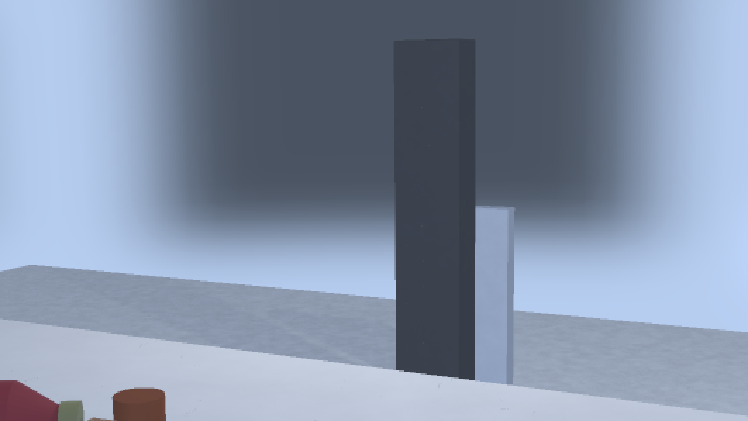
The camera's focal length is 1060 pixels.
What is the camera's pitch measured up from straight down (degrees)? Roughly 83°
